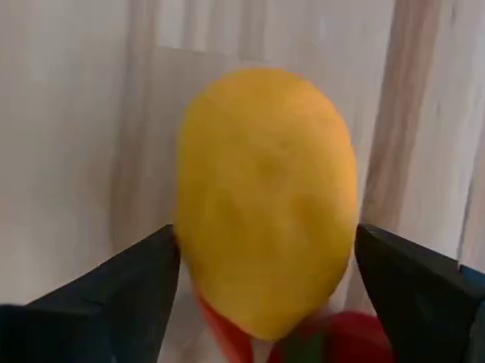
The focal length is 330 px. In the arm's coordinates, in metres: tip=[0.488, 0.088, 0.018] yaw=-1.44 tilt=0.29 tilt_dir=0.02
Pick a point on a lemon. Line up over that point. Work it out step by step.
Lemon: pixel (266, 197)
Going straight down, the gripper lands at: (275, 236)
Error right in the image ~ -0.006 m
Error up in the image ~ 0.016 m
Image right, in the arm's axes = (cos(yaw), sin(yaw)) = (cos(-1.44), sin(-1.44)) = (0.130, -0.991)
Image up, in the arm's axes = (-sin(yaw), cos(yaw)) = (0.991, 0.130)
Move = error right * image right + error up * image up = -0.006 * (0.130, -0.991) + 0.016 * (0.991, 0.130) = (0.015, 0.008) m
Target = tip + move = (0.488, 0.088) + (0.015, 0.008) = (0.503, 0.096) m
Distance to move = sqrt(0.015**2 + 0.008**2) = 0.017 m
Already lined up (within 0.02 m)? 0.017 < 0.02, so yes
